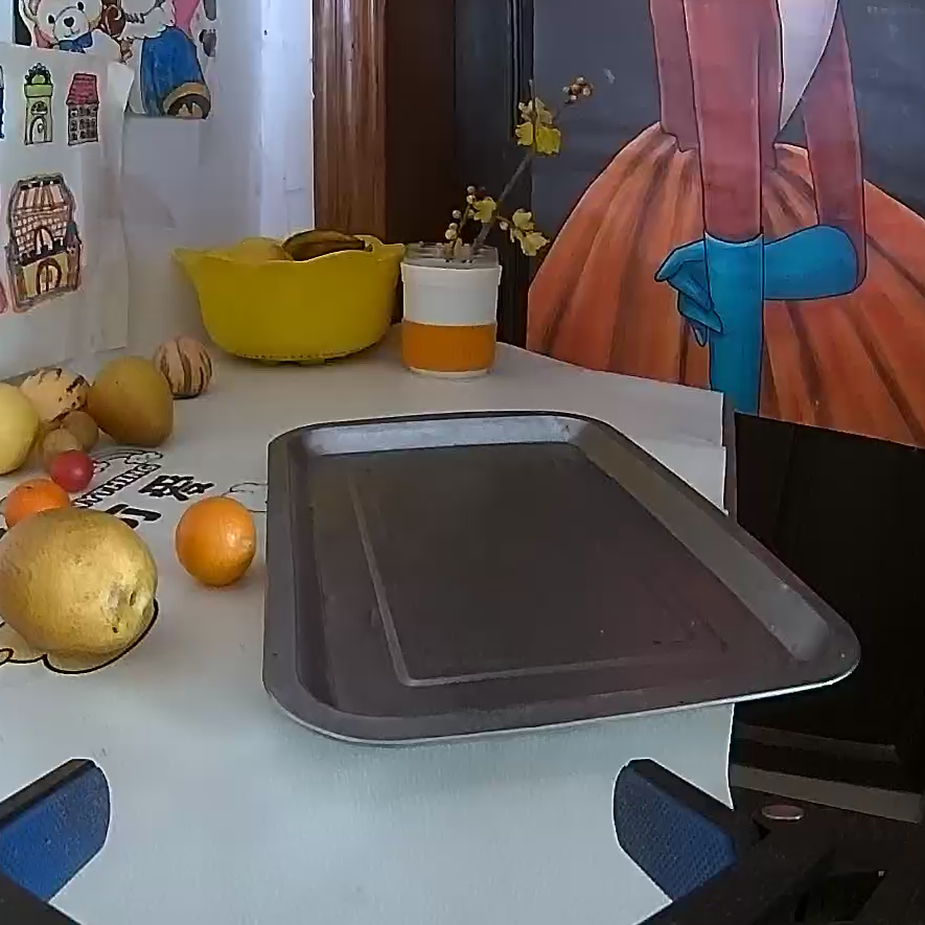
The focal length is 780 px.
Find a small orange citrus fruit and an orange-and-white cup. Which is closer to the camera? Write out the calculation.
Small orange citrus fruit: pixel (215, 539), depth: about 30.3 cm
Orange-and-white cup: pixel (447, 337), depth: about 60.3 cm
Compare the depths: 30.3 < 60.3
Closer: small orange citrus fruit
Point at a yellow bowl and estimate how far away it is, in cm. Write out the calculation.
Location: (326, 308)
Opposite edges: (201, 306), (395, 297)
Size in the image = sqrt((395 - 201)^2 + (306 - 297)^2) = 194 px
Actual size: about 16.6 cm
Depth = focal length * actual size / size in the image = 780 * 16.6 / 194 = 66.7 cm
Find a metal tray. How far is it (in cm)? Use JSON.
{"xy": [459, 572], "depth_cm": 31.9}
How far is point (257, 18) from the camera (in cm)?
66.0
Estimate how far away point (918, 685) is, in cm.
91.5
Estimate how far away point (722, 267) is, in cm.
79.9
